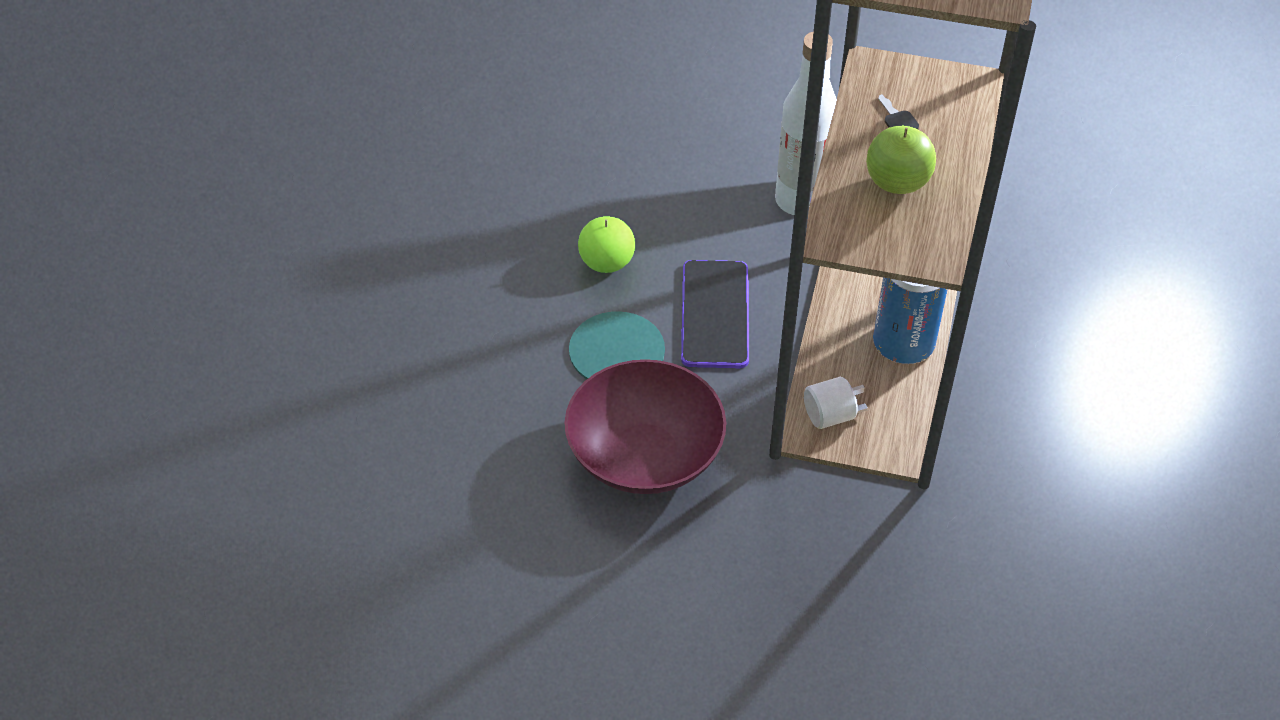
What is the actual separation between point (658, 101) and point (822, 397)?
516mm

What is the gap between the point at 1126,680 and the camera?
5.198ft

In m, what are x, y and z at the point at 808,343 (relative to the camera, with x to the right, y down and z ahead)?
(0.178, -0.017, 1.826)

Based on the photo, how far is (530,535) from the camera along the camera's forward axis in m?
1.68

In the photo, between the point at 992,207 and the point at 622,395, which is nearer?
the point at 992,207

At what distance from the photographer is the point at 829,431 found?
1753mm

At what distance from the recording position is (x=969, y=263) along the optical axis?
1.46 m

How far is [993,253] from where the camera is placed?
1919mm

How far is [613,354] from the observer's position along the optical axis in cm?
182.0

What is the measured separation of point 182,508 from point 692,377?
52.1 centimetres

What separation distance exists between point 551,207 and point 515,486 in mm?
386

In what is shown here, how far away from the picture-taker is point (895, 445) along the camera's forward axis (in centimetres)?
174.2

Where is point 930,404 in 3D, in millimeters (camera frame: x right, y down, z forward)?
(298, 46, 1775)

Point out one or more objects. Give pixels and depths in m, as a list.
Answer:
- can (908, 320): 1.750 m
- key (897, 116): 1.622 m

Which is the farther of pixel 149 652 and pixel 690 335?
pixel 690 335

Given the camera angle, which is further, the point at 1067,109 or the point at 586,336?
the point at 1067,109

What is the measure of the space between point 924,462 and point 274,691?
65.3cm

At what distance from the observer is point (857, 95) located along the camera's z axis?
5.395 ft
